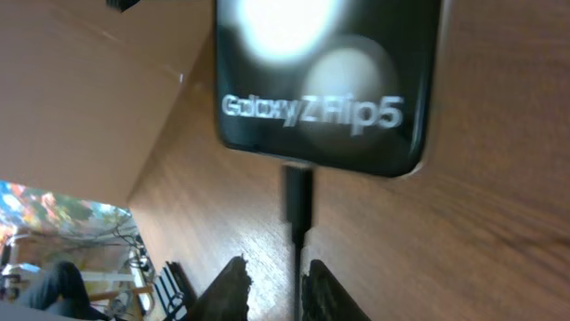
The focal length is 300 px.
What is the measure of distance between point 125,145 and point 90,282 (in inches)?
75.16

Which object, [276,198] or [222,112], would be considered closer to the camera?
[222,112]

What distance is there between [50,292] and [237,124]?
5.637ft

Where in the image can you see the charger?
(297,196)

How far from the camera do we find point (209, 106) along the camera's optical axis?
666 mm

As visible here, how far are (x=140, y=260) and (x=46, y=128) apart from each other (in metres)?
1.86

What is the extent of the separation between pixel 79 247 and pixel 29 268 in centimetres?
40.5

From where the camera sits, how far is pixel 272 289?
15.71 inches

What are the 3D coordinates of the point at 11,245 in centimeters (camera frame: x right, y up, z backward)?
(-173.5, -53.7, -186.0)

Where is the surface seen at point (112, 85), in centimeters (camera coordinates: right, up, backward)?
(-40.9, 17.8, -70.1)

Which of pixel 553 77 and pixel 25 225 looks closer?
pixel 553 77

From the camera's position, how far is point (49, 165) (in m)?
0.70

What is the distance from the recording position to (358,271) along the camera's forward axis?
0.33 m

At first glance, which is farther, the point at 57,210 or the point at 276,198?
the point at 57,210

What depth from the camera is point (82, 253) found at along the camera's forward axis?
215.0 cm

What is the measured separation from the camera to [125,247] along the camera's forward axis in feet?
7.70

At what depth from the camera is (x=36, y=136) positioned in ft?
2.19

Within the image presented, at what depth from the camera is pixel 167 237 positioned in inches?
24.32
